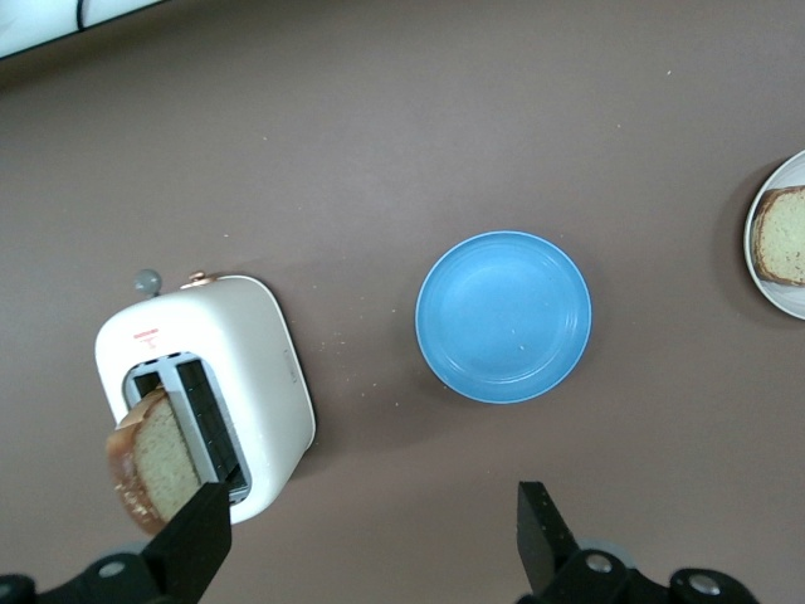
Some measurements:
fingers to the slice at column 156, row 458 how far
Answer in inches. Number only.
12.4
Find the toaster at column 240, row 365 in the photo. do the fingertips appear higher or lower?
lower
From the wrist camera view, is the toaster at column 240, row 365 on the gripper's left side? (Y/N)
Y
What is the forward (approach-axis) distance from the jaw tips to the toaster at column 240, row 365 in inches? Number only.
10.9
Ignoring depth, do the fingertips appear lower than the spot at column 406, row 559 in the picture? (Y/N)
N
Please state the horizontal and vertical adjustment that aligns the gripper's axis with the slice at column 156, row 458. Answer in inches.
left by 7.8 / down by 3.3
